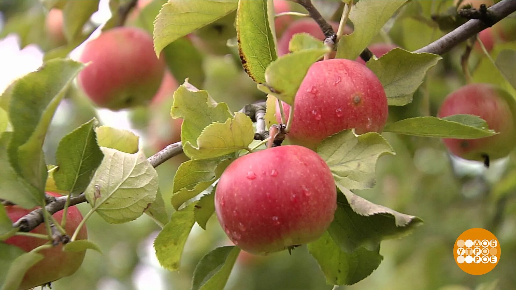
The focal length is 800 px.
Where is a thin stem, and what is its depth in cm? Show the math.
Location: (65, 210)
Endpoints: (62, 227), (69, 192)
Span in the image = sqrt((69 - 62)**2 + (227 - 192)**2) = 36 px
Physical span ~ 2.0 cm
Distance from the camera = focal length * physical span / span in the image = 800 * 2.0 / 36 = 44.4 cm
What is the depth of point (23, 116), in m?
0.428
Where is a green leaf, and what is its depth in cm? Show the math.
Location: (36, 116)
Endpoints: (21, 175), (52, 60)
Span in the image = sqrt((52 - 21)**2 + (175 - 60)**2) = 119 px
Physical span ~ 6.3 cm
Distance from the camera = focal length * physical span / span in the image = 800 * 6.3 / 119 = 42.4 cm
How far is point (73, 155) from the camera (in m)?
0.461
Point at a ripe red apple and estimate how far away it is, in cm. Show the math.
Location: (276, 198)
Endpoints: (218, 217), (334, 181)
Span in the image = sqrt((334 - 218)**2 + (217 - 181)**2) = 121 px
Physical span ~ 6.4 cm
Distance from the camera = focal length * physical span / span in the image = 800 * 6.4 / 121 = 42.3 cm
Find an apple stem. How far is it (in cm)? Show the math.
Location: (467, 59)
Endpoints: (466, 82), (469, 38)
Span in the image = sqrt((469 - 466)**2 + (82 - 38)**2) = 44 px
Physical span ~ 3.8 cm
Distance from the camera = focal length * physical span / span in the image = 800 * 3.8 / 44 = 69.1 cm
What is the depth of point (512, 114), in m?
0.648
